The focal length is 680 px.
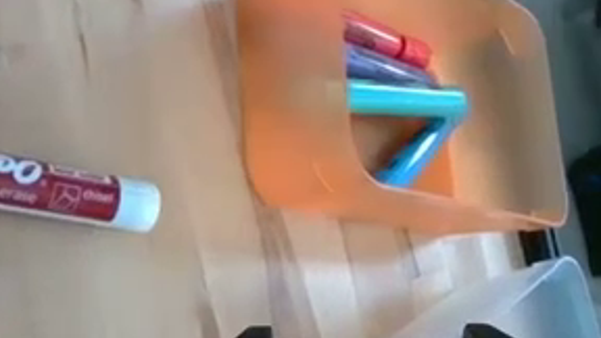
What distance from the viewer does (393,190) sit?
26.1 cm

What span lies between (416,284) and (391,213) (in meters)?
0.069

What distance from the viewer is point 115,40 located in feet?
0.891

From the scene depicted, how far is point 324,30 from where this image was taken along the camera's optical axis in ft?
0.890

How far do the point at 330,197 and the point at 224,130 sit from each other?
0.058 m

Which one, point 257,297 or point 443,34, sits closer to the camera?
point 257,297

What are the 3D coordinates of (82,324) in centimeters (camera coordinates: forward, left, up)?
(23.0, 7.5, -5.3)

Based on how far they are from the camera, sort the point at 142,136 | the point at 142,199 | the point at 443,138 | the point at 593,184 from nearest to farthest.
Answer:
the point at 142,199 < the point at 142,136 < the point at 443,138 < the point at 593,184

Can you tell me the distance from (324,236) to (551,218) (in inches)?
5.34

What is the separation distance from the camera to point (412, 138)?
0.378m

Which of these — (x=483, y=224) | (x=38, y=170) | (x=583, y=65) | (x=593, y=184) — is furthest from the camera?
(x=583, y=65)

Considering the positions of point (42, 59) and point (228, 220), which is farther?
point (228, 220)

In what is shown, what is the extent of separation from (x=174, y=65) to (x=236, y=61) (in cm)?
3.6

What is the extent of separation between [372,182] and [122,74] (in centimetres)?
10.6

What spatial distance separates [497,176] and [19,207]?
0.294m

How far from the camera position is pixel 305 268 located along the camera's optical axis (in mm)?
313

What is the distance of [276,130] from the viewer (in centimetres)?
29.0

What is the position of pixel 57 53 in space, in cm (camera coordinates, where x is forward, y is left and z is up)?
(25.2, 8.7, 4.1)

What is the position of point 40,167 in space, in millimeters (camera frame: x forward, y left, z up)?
(216, 81, 0)

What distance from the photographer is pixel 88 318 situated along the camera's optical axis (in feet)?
0.760

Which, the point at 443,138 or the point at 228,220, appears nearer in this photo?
the point at 228,220

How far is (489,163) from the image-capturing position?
425mm

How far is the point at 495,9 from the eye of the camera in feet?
1.260
